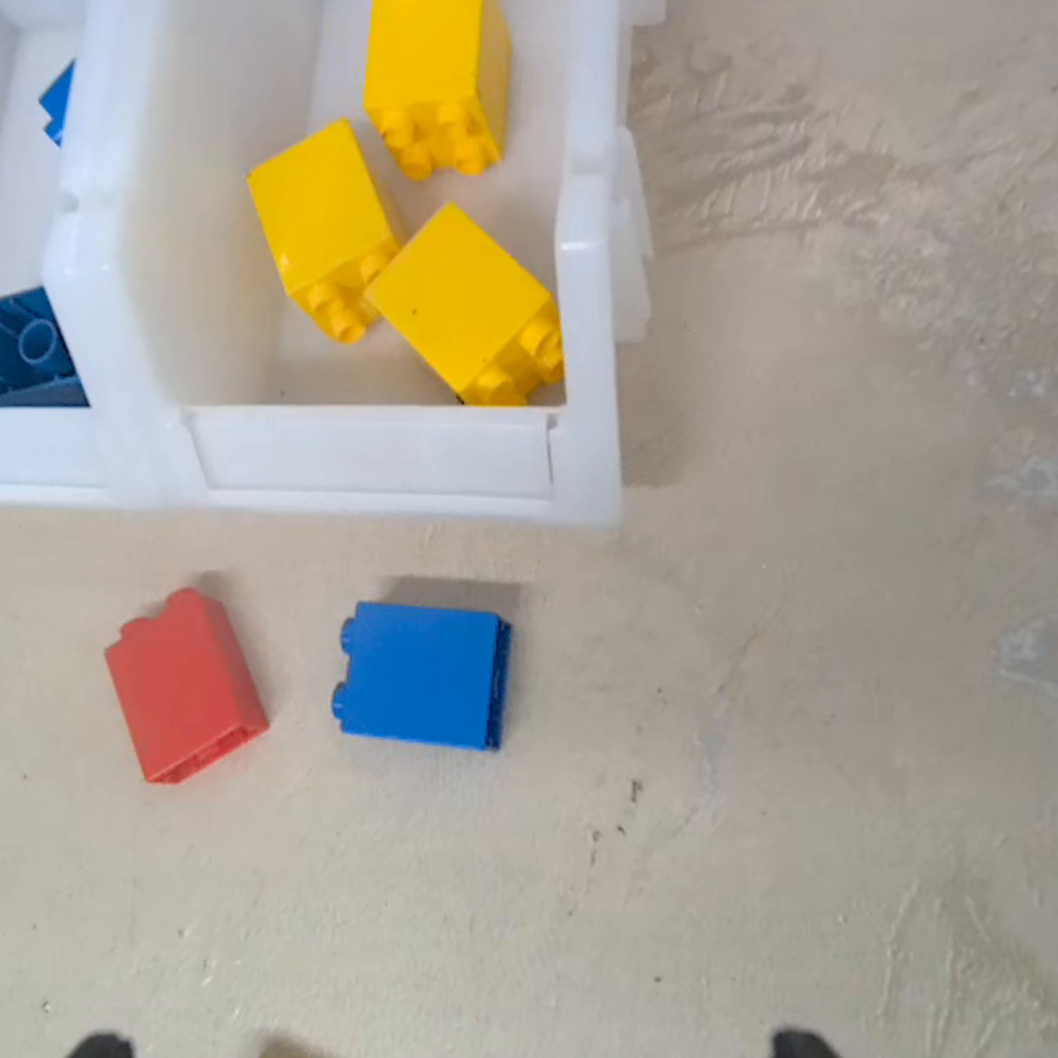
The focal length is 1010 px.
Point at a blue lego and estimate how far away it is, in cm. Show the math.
Location: (422, 691)
Opposite edges: (349, 668), (505, 683)
Apparent size = sqrt((505 - 349)**2 + (683 - 668)**2) = 157 px
Real size ~ 4.0 cm
Depth = focal length * real size / apparent size = 1010 * 4.0 / 157 = 25.7 cm
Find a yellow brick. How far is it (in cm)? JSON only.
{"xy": [442, 54], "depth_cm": 26.4}
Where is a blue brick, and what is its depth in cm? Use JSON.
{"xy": [36, 376], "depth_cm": 30.4}
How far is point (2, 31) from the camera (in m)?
0.352
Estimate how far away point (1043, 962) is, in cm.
21.2
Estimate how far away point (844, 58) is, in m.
0.268
